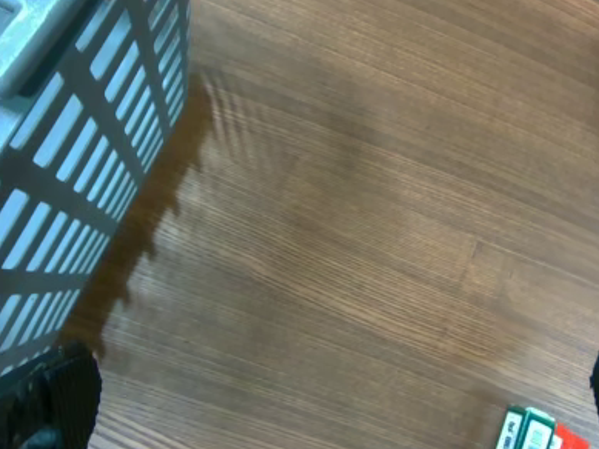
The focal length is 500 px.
Should the jaws be shifted right to match up with the basket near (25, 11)? True or false?
false
Determine the vertical component, in the gripper camera image, of the basket's offset from the gripper's pointing line. [millimetres] No need to be exact. Use a full sentence.
On the wrist cam picture, the basket is away from where the fingers aim, vertically, by 60mm up.
